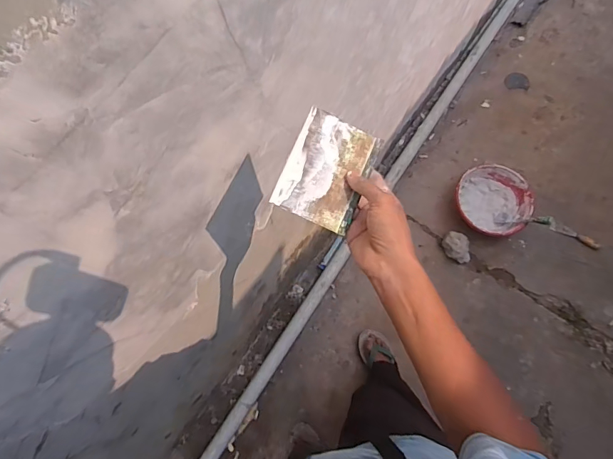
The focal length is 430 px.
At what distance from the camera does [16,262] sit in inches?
14.77

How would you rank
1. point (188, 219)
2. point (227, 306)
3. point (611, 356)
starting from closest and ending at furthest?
point (188, 219)
point (227, 306)
point (611, 356)

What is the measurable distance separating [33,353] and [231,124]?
13.52 inches

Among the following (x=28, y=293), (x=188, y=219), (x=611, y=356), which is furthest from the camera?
(x=611, y=356)

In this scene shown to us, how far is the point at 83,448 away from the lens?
2.386 feet

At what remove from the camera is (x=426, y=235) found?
1.515 meters

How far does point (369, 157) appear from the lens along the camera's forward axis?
1.561 feet

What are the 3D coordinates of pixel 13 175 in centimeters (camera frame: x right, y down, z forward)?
(-22.3, -4.1, 32.6)

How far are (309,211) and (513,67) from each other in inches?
64.79

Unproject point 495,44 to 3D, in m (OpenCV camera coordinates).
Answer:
(0.776, -0.758, 1.752)

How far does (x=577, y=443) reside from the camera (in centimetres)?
132.6

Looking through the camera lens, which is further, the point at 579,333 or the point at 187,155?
the point at 579,333

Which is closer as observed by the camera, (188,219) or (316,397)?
(188,219)

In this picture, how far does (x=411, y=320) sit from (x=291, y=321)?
1018 mm

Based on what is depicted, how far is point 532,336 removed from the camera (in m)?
1.401

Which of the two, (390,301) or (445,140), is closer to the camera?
(390,301)

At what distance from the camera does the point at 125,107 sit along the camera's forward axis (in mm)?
379

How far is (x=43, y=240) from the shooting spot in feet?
1.265

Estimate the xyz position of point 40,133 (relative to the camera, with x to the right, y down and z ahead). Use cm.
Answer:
(-20.2, -7.3, 32.5)

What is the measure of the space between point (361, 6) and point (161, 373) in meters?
0.745

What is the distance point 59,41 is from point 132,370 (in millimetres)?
562

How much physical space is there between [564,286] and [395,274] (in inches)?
53.81

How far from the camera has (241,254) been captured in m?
0.845
